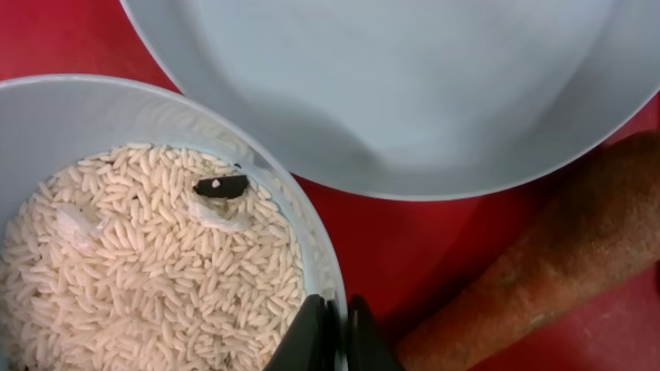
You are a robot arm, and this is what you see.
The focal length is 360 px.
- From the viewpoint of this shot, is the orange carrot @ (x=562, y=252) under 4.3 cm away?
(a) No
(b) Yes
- a
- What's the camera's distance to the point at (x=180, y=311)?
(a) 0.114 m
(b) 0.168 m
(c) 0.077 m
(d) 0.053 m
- a
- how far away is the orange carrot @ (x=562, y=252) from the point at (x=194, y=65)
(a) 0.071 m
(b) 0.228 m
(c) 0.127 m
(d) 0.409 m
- c
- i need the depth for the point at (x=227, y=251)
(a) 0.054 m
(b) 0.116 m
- b
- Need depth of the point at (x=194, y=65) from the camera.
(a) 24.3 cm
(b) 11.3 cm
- b
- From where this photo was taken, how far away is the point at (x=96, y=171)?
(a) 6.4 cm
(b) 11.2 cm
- b
